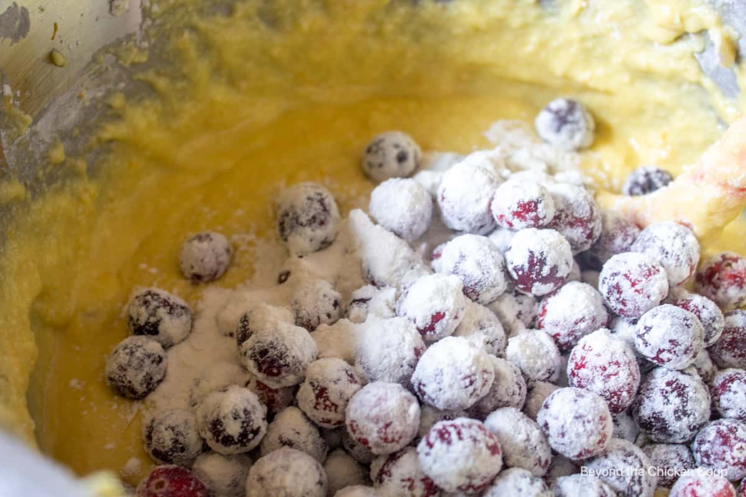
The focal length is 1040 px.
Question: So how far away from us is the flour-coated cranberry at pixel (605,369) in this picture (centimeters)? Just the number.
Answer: 20.6

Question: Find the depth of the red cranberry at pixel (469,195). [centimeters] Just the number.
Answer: 22.7

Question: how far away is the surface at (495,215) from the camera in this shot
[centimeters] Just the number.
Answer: 22.6

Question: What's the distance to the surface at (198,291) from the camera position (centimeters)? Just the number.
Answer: 23.5

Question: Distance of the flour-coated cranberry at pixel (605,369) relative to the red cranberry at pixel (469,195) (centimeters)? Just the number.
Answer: 4.8

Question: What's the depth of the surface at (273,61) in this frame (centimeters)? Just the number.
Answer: 24.9

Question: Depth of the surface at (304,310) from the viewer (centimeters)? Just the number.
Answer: 21.8

